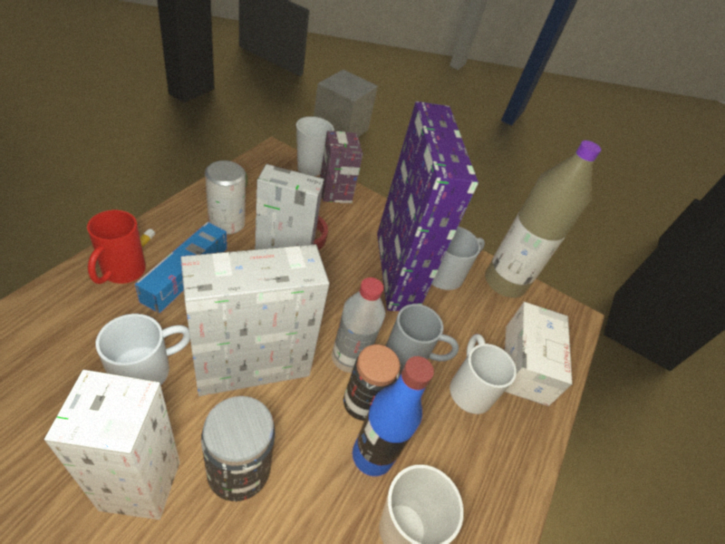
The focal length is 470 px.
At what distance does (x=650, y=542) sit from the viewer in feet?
4.67

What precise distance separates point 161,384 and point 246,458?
0.24 metres

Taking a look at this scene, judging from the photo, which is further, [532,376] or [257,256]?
[532,376]

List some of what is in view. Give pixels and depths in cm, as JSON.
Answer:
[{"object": "mug", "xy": [419, 329], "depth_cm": 76.4}, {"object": "jar", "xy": [237, 448], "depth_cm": 49.4}, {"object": "box", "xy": [169, 270], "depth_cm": 73.5}]

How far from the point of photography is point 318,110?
8.104ft

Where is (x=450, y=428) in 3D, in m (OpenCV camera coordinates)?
(0.131, 0.232, 0.699)

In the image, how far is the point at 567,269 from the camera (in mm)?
2193

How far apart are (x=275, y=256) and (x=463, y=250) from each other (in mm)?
453

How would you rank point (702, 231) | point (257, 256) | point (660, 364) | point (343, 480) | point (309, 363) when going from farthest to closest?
1. point (660, 364)
2. point (702, 231)
3. point (309, 363)
4. point (343, 480)
5. point (257, 256)

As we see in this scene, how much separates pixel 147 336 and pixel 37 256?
134.2cm

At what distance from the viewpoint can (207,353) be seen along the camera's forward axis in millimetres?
585

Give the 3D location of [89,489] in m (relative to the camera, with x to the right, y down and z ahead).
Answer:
(-0.282, 0.224, 0.486)

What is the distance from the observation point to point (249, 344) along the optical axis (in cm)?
60.0

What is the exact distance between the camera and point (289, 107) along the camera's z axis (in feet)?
8.77

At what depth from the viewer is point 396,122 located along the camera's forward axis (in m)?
2.79

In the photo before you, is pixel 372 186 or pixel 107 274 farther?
pixel 372 186

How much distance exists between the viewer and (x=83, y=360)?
66.2cm

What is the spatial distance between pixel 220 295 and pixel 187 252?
0.29 meters
